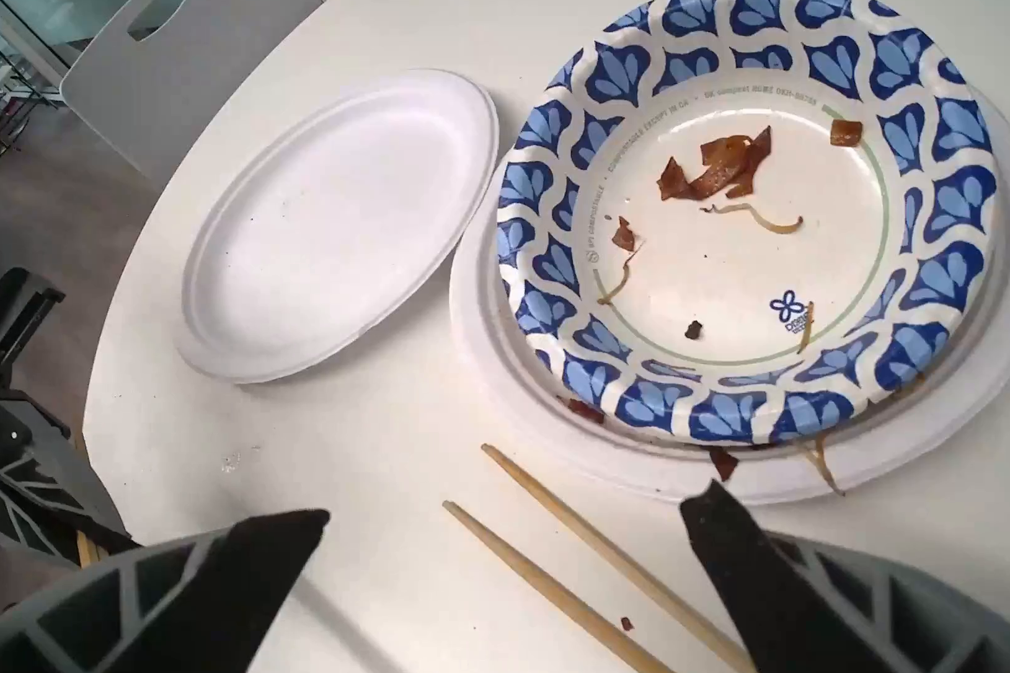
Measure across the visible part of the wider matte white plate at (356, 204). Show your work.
Real size ≈ 25.2 cm
Opposite edges: (179, 348), (491, 101)
Size in pixels = √((491 − 179)² + (348 − 101)²) = 398 px
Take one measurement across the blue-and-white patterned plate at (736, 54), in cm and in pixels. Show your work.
Real size ≈ 17.7 cm
Opposite edges: (498, 209), (992, 209)
Size in pixels = 992 − 498 = 494 px
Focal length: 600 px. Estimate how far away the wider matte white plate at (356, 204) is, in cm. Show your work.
Depth = focal length × real size / size in pixels = 600 × 25.2 / 398 = 38.0 cm
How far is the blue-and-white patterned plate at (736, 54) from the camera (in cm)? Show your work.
Depth = focal length × real size / size in pixels = 600 × 17.7 / 494 = 21.5 cm
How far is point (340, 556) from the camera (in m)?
0.273
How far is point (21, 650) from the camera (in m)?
0.060
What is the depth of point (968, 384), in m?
0.183
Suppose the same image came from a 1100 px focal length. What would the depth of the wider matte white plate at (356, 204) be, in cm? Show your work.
Depth = focal length × real size / size in pixels = 1100 × 25.2 / 398 = 69.6 cm
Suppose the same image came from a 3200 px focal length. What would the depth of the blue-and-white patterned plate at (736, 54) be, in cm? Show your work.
Depth = focal length × real size / size in pixels = 3200 × 17.7 / 494 = 114.7 cm
